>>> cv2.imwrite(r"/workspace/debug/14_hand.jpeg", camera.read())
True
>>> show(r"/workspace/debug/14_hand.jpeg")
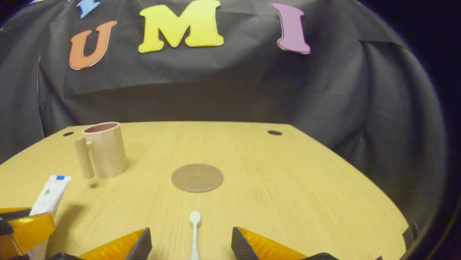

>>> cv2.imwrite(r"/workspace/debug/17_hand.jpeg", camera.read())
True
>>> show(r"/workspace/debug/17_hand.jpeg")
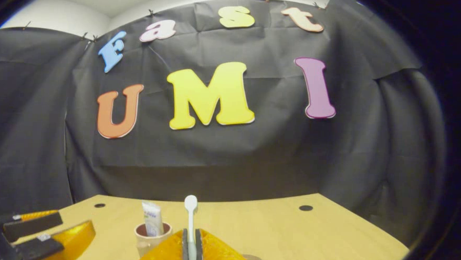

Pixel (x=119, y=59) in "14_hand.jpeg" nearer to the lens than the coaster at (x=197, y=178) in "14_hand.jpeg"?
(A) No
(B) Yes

A

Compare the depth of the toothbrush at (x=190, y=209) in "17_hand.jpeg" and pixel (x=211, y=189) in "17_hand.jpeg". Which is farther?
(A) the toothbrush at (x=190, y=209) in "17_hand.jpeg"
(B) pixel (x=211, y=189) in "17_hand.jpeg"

B

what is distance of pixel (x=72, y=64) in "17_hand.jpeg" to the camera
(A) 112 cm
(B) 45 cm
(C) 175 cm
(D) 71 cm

D

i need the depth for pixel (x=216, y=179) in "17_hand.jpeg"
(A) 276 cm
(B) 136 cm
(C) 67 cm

C

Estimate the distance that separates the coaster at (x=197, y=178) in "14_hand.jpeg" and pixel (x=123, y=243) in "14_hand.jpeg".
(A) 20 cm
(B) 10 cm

A

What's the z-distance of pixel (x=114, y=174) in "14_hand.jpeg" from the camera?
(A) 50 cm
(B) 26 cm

B

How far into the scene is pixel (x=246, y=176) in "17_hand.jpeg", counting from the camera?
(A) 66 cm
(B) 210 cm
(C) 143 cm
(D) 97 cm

A

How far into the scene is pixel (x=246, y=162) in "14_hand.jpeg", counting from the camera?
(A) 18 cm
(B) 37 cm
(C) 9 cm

B

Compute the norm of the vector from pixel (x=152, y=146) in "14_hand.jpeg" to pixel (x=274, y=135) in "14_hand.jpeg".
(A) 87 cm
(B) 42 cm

B

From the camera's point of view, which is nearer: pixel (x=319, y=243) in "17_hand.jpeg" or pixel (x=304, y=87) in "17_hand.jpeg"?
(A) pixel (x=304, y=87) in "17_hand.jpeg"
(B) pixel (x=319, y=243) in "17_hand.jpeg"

B

